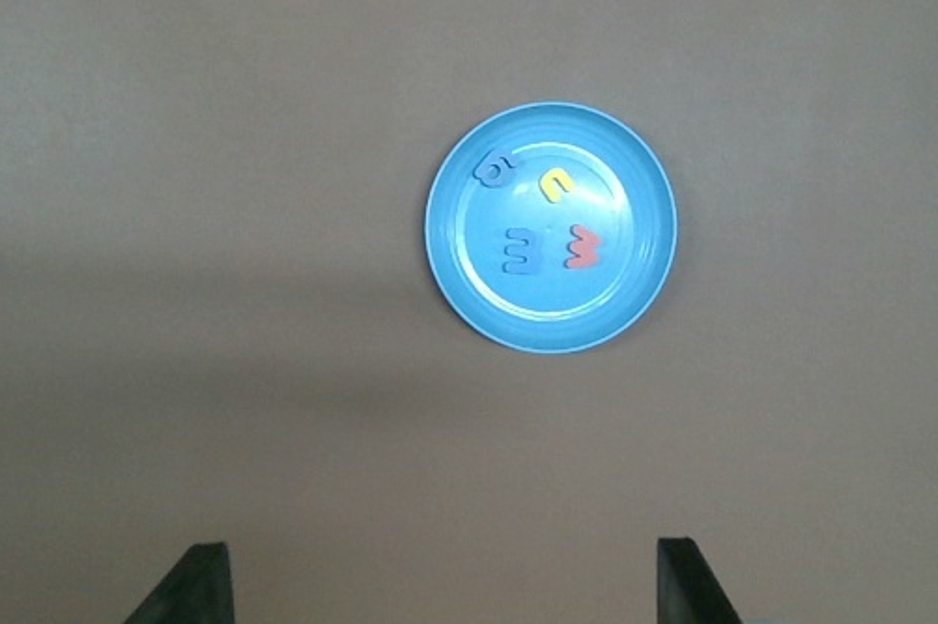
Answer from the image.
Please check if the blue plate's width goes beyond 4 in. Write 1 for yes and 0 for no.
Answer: 1
